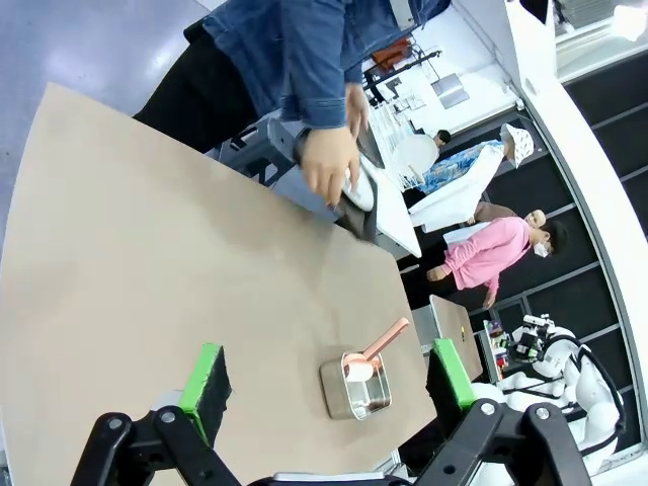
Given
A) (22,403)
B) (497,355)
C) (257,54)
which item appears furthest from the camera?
(497,355)

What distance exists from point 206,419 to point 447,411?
7.8cm

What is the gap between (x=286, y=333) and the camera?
605 mm

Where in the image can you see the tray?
(363, 207)

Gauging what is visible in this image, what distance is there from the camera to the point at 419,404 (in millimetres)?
1008

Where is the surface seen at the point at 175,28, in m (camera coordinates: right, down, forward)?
(-0.992, -1.480, 2.033)

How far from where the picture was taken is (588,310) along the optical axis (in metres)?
3.283

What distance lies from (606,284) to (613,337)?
594mm

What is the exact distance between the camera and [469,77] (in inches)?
157.99

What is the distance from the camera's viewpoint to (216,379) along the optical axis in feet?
0.396

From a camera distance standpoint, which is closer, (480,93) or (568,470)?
(568,470)

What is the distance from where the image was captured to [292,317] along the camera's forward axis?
25.11 inches

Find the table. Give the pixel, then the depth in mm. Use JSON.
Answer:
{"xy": [153, 253], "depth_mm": 431}

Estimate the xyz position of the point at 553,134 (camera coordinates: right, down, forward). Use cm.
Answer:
(271.6, -135.3, 361.4)

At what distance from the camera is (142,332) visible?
1.232ft

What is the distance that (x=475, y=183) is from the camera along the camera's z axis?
1.998 m

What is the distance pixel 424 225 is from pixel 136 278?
2.035 m

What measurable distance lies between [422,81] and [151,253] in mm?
4540

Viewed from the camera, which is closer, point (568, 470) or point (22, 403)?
point (568, 470)
